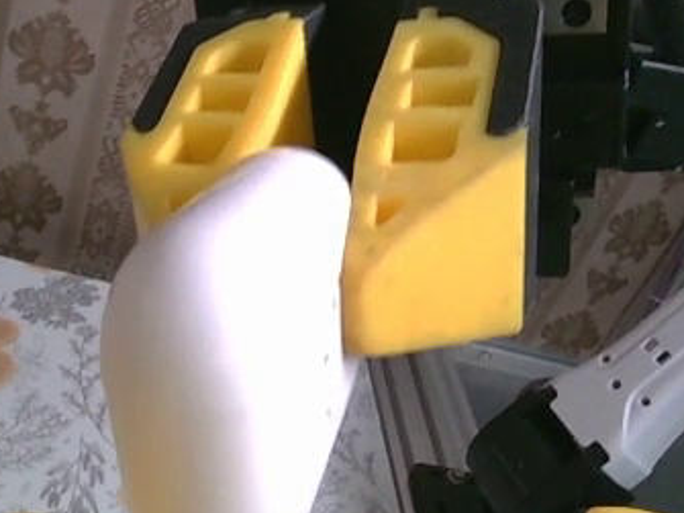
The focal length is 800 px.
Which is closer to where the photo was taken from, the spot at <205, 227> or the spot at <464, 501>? spot at <205, 227>
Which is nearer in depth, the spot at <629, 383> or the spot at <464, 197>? spot at <464, 197>
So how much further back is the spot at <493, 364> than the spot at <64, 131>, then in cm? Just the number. 13.0
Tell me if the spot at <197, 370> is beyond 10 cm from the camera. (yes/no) no
